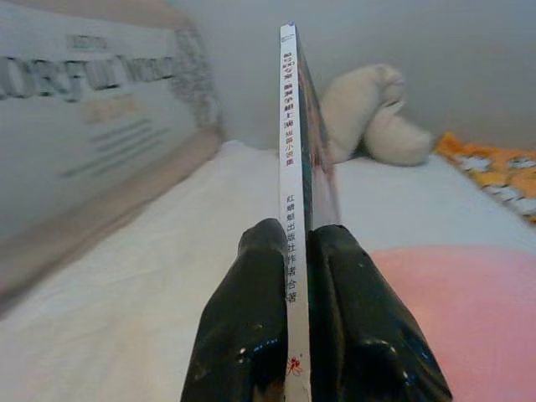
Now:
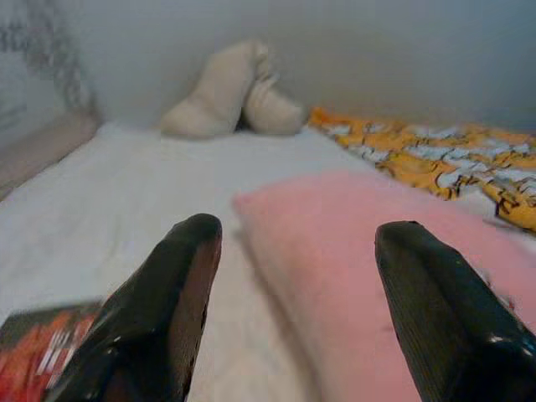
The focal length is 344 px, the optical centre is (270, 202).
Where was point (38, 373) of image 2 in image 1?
out of view
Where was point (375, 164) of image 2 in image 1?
[524, 217]
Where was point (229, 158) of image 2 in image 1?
[343, 190]
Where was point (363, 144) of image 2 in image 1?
[507, 186]
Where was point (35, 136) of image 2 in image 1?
[169, 154]
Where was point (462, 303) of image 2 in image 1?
on the gripper
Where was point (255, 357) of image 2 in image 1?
out of view
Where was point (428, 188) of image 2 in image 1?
out of view
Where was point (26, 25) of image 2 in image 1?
[174, 56]
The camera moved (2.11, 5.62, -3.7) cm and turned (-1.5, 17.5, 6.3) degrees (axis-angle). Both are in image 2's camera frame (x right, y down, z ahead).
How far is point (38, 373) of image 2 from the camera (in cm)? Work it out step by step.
In image 1: out of view, so can't triangulate
Estimated depth ≈ 29.4 cm
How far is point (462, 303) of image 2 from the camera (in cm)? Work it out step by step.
In image 1: it moves with the camera, so can't triangulate
Estimated depth ≈ 6.3 cm
